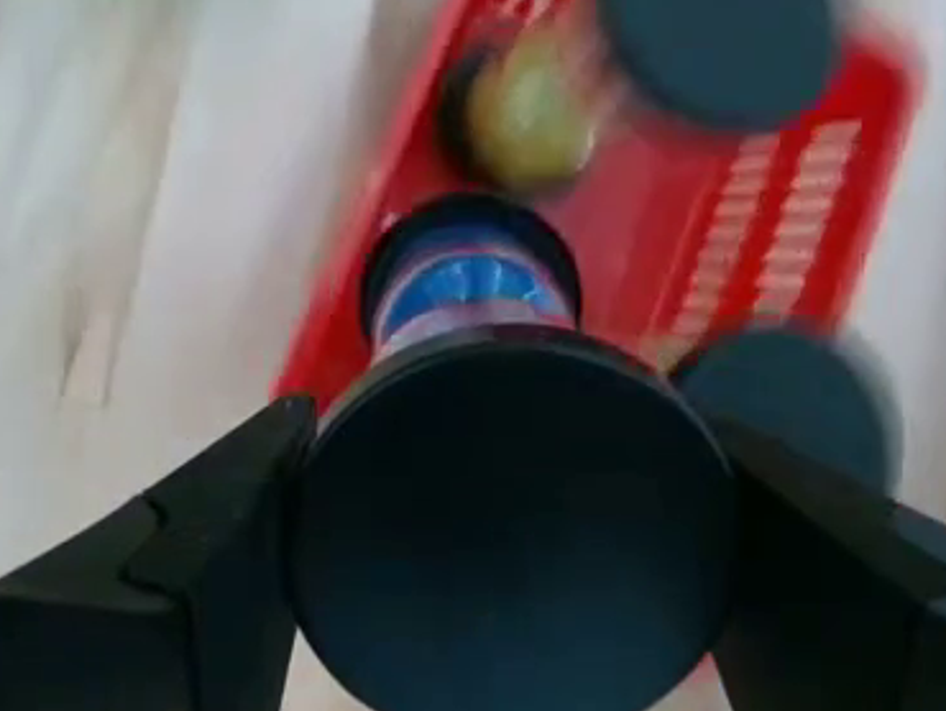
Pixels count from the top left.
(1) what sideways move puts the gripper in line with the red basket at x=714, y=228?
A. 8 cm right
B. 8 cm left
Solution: A
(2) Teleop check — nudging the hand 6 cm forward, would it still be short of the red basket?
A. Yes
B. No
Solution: A
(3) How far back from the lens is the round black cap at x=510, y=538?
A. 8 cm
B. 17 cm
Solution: A
